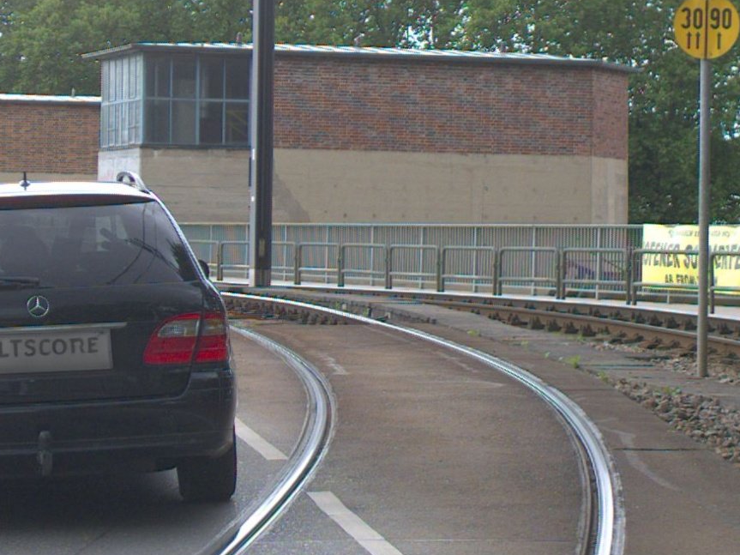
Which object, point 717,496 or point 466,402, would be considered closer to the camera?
point 717,496

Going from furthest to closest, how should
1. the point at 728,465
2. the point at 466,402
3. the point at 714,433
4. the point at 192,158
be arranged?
the point at 192,158 → the point at 466,402 → the point at 714,433 → the point at 728,465

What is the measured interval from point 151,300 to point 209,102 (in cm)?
6030

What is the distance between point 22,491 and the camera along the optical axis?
36.3ft

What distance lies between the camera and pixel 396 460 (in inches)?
633

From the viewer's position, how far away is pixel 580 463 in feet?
51.8

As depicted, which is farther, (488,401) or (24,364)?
(488,401)

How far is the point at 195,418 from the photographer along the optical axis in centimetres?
1128

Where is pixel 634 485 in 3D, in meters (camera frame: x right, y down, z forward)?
(1.30, 1.02, 14.65)

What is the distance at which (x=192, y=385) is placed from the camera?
11301 mm

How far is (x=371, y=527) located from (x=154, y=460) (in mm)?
2050

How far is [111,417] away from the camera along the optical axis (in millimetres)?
11295

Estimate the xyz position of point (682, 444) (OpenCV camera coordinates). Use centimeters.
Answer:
(178, 94, 1693)

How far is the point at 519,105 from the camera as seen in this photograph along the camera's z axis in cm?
7406

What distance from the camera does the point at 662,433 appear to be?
57.7 ft

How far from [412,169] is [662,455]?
2240 inches

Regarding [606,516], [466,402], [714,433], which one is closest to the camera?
[606,516]

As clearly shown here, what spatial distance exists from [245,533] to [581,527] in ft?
5.31

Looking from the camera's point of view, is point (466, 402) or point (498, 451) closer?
point (498, 451)

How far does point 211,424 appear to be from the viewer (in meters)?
11.2

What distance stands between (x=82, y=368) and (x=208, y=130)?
60.5 metres

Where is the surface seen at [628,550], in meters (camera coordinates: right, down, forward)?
(1.06, 1.11, 12.21)

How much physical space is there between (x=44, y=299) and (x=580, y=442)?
6421mm
